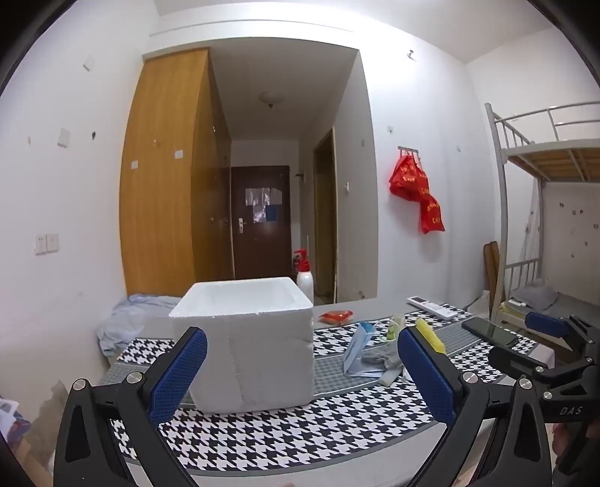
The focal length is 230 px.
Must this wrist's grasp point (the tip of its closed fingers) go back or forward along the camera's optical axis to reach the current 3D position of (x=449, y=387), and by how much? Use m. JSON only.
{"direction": "back", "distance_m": 0.069}

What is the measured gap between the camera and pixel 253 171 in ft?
12.45

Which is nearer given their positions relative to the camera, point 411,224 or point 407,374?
point 407,374

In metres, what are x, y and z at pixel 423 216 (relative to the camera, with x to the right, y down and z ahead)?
(0.919, -0.333, 1.552)

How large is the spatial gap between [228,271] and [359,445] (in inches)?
131.29

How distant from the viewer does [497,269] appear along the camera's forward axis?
1.78 meters

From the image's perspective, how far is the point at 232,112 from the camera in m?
2.52

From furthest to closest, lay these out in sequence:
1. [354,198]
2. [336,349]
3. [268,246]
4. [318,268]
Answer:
[268,246], [318,268], [354,198], [336,349]

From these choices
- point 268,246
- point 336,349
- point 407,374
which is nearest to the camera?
point 407,374

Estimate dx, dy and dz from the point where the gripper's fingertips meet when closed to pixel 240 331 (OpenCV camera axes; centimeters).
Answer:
(-7.3, 4.9, 12.8)

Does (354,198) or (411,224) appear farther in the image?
(354,198)

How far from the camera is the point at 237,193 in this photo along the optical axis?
378.9 centimetres

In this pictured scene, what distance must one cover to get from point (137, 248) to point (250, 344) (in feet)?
5.03

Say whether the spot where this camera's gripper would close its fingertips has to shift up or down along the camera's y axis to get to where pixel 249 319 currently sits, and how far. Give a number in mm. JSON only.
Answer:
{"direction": "down", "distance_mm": 34}

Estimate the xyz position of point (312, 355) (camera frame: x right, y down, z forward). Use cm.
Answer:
(1.5, 13.0, 29.9)

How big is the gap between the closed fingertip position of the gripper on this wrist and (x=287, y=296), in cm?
22.3

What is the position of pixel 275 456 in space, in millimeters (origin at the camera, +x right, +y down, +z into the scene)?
(-31, 231, 198)

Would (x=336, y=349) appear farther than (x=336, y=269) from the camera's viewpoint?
No

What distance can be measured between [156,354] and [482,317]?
7.783 feet

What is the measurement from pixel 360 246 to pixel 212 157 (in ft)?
5.48

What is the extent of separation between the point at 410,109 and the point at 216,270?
7.844 ft

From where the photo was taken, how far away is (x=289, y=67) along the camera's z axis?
163.5cm

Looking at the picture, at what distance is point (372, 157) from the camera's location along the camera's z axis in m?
1.51

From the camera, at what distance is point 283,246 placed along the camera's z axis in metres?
4.08

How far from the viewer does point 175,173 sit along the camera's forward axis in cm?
130.7

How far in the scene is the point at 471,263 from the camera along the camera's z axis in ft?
5.90

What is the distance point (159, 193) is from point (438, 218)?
6.653 feet
